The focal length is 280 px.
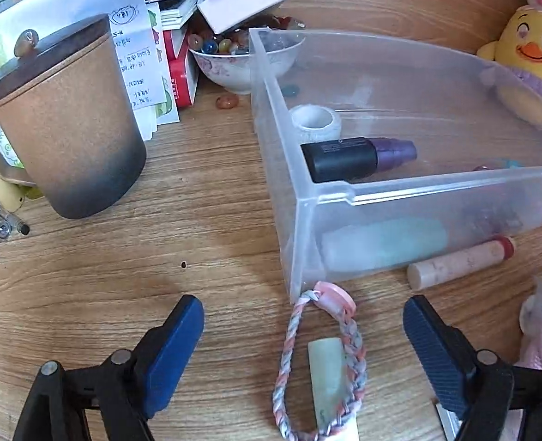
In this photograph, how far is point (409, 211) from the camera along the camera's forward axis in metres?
0.090

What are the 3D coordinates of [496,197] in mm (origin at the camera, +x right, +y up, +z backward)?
(98, 11, -95)

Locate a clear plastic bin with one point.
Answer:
(396, 201)

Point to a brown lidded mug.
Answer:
(68, 123)

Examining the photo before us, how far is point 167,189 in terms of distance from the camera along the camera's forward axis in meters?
0.183

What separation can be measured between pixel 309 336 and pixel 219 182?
11.2 centimetres

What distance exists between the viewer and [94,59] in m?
0.110

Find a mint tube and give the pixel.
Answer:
(384, 243)

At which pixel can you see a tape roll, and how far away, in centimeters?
(315, 120), 18.4 centimeters

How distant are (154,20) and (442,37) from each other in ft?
1.158

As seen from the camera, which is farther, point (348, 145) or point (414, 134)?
point (414, 134)

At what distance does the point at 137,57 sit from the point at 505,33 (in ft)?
1.451

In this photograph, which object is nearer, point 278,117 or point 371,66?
point 278,117

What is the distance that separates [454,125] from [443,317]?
0.204m

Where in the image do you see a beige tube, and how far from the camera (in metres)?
(460, 261), 0.128 metres

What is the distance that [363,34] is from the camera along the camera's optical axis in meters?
0.173

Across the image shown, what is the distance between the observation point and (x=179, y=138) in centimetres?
21.6

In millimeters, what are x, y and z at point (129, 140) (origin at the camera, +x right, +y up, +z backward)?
(-94, 51, -165)

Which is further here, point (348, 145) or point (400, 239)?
point (348, 145)

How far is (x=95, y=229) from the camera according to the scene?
16.4cm

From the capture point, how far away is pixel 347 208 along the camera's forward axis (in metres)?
0.080

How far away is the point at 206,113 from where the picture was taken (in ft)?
0.774
